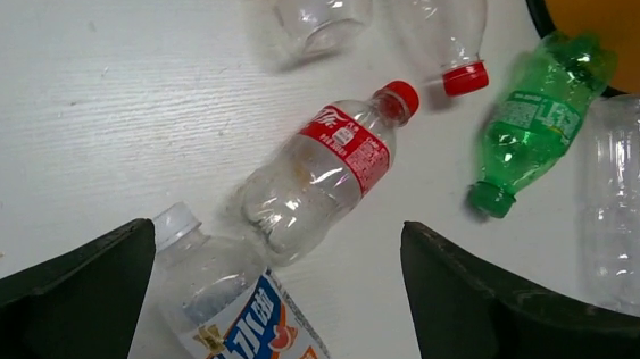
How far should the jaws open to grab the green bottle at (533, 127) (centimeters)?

approx. 5.8 centimeters

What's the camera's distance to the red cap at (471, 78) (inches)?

approx. 12.8 inches

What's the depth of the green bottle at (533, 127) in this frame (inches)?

approx. 13.2 inches

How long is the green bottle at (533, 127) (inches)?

approx. 6.4 inches

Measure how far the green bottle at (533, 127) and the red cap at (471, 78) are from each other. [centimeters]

approx. 6.3 centimeters

